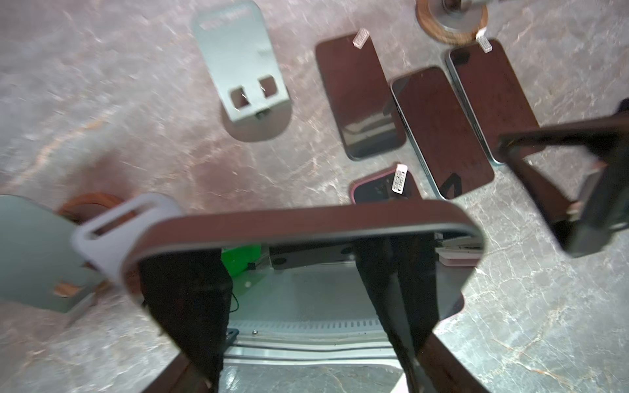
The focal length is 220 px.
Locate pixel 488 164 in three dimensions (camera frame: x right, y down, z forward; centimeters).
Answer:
(19.9, -3.2, 24.8)

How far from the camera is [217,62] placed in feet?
0.611

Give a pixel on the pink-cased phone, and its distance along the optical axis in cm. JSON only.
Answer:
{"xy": [374, 186], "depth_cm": 23.6}

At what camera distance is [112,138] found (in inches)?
9.73

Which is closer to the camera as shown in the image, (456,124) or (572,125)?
(572,125)

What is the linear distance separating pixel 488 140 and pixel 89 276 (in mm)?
412

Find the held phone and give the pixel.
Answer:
[306,218]

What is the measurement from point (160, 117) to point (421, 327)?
0.305 meters

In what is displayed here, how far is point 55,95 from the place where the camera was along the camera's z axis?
255mm

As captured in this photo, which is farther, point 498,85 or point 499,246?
point 498,85

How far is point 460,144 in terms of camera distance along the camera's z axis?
0.826 ft

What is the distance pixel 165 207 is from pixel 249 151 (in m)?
0.127

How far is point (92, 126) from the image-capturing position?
249 millimetres

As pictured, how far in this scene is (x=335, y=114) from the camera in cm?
25.5

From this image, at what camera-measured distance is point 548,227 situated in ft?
0.407

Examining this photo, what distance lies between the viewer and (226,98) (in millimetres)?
198

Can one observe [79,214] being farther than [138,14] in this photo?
No

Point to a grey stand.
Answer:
[30, 251]

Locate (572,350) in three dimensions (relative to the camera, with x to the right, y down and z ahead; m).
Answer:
(0.262, 0.146, 0.222)

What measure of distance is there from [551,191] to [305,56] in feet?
0.863
